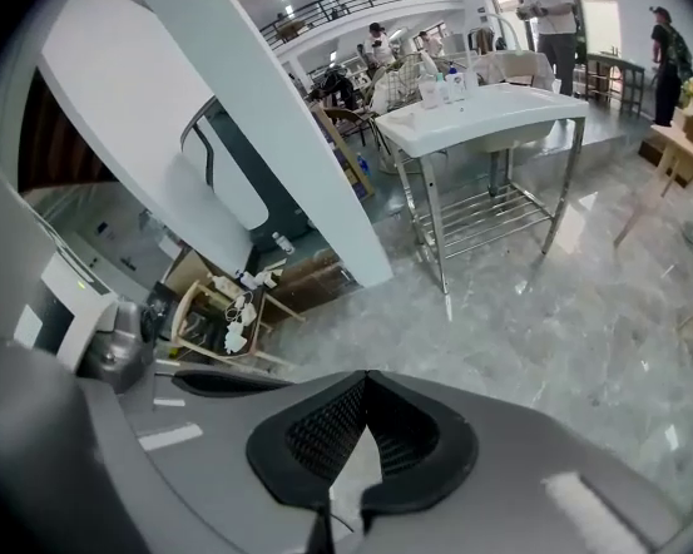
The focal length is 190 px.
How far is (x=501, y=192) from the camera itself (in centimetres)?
91.9

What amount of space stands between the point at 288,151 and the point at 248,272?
3.469 feet

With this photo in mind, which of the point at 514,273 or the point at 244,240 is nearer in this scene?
the point at 514,273

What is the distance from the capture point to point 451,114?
1.811 feet

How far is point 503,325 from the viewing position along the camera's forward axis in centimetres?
72.6

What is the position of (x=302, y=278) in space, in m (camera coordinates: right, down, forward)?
(-0.272, 0.011, 1.163)

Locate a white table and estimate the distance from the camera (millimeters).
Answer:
(479, 119), 339 millimeters

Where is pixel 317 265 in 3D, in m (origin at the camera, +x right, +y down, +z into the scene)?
(-0.178, -0.073, 1.163)

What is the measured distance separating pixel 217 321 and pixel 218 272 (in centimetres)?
35.8

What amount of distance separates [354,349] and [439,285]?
0.626 m

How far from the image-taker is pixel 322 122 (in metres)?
0.905

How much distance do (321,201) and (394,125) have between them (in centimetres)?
41.4

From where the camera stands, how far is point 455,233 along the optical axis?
1.142m

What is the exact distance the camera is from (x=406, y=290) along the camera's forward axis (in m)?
1.109

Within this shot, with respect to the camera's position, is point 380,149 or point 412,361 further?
point 380,149

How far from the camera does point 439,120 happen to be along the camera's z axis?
21.95 inches

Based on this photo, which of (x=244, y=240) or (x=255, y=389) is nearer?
(x=255, y=389)

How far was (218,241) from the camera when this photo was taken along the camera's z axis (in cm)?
124.3
